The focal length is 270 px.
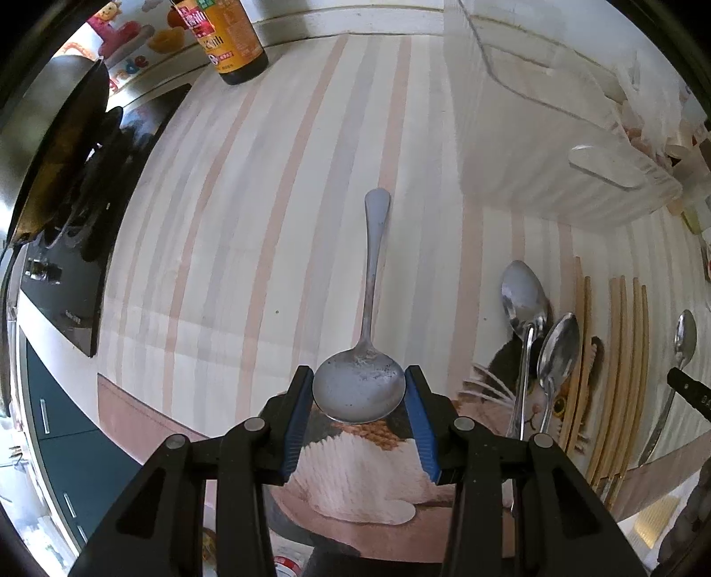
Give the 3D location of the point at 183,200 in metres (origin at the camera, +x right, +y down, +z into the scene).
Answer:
(-0.160, -0.096, 0.200)

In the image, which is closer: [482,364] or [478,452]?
[478,452]

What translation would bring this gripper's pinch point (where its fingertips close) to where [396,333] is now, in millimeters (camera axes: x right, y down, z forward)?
(25, -16, 40)

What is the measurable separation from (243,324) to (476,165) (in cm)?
21.3

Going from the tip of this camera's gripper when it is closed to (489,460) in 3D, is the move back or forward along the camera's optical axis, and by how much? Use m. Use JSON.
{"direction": "back", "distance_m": 0.070}

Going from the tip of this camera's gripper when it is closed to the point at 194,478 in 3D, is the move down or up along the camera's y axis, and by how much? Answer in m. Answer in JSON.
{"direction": "down", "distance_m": 0.018}

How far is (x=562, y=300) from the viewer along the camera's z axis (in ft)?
0.527

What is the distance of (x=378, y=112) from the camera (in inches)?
7.61

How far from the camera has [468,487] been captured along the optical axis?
0.169 feet

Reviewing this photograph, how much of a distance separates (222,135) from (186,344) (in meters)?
0.202

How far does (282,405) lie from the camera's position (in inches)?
3.53

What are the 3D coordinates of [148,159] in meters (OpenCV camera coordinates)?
(-0.250, -0.173, 0.216)

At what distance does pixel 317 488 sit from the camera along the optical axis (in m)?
0.161

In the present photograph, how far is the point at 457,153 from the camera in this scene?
18.2 cm

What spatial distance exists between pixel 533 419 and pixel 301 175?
0.824 feet

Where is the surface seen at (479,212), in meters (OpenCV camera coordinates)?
(0.088, -0.066, 0.175)

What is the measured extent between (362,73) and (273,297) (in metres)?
0.240

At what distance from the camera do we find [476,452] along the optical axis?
6.4cm

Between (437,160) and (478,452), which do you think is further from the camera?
(437,160)

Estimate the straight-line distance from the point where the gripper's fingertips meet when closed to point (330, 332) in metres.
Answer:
0.049

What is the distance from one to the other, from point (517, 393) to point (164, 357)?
10.71 inches

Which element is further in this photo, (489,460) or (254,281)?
(254,281)

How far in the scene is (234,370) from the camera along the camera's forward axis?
176 mm

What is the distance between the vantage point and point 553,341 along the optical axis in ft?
0.477

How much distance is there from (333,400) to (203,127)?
0.980 ft
